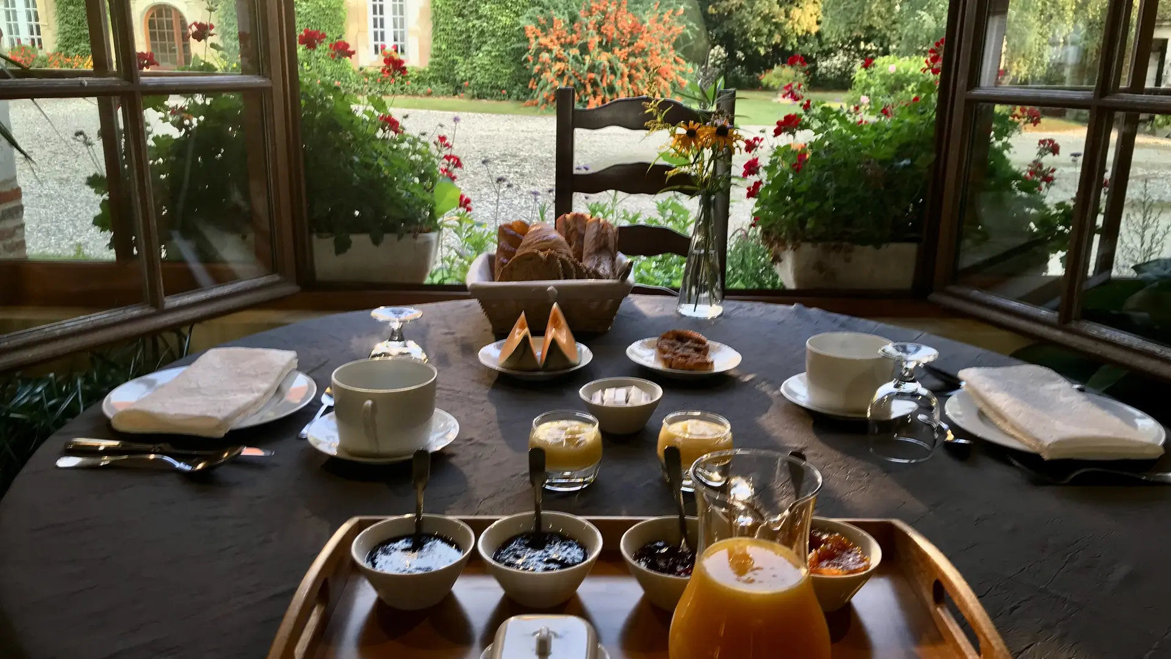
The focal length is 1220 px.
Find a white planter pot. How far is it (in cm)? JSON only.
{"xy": [847, 265], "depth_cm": 274.7}
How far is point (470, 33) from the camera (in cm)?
277.4
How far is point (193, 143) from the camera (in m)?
2.423
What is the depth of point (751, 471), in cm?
102.1
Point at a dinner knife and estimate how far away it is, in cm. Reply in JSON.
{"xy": [143, 447], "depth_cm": 131.6}
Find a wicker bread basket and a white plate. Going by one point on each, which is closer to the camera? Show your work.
Wicker bread basket: at (542, 296), depth ≈ 172.5 cm
White plate: at (271, 410), depth ≈ 142.1 cm
Depths: 142.1 < 172.5
Closer to the camera: white plate
